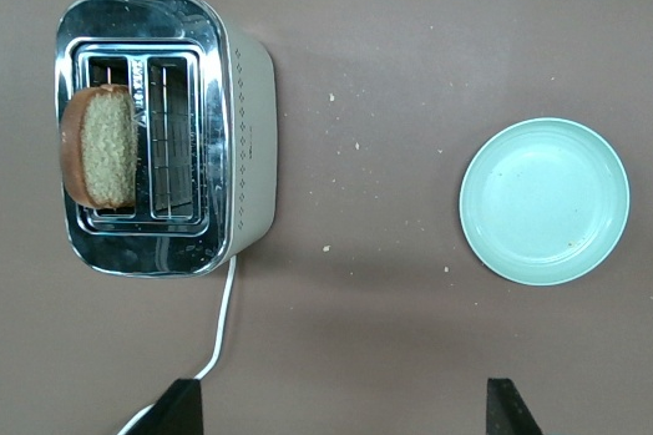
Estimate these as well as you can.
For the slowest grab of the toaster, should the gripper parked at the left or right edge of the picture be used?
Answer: Right.
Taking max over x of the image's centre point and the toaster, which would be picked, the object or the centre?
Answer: The centre.
